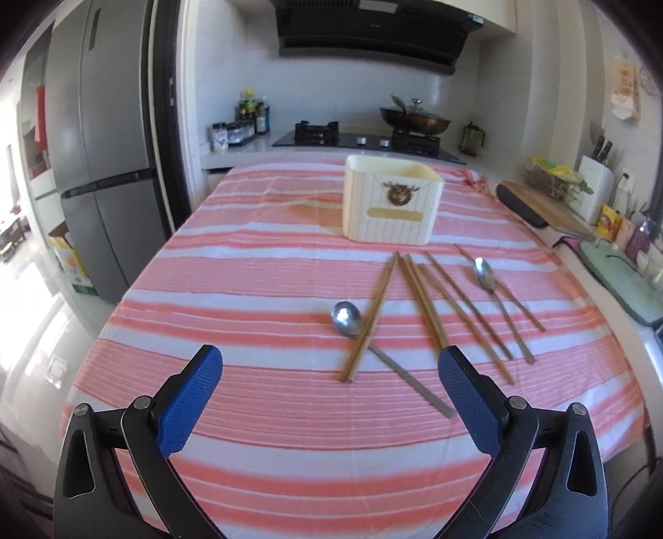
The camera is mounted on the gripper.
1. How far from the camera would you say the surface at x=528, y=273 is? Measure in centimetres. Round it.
I'd estimate 39 centimetres.
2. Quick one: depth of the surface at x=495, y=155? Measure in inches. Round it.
About 37 inches.
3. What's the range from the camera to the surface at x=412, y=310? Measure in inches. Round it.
Around 13 inches.
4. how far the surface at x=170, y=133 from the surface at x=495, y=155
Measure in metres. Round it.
approx 1.37 metres
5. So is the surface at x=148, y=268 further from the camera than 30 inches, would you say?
No
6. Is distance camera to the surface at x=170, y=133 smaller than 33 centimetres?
No
